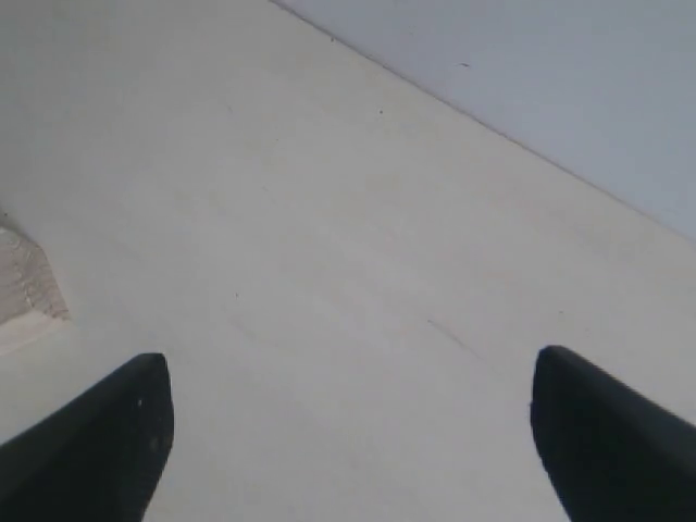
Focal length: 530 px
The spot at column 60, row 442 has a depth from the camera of 81 mm.
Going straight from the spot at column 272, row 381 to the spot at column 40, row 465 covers 244 mm.
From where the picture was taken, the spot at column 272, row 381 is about 314 mm away.
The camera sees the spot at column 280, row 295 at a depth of 328 mm.
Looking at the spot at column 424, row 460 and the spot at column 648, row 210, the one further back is the spot at column 648, row 210.
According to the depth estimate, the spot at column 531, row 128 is 345 mm from the camera.
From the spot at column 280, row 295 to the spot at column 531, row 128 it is 191 mm.
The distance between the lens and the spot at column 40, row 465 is 75 mm.
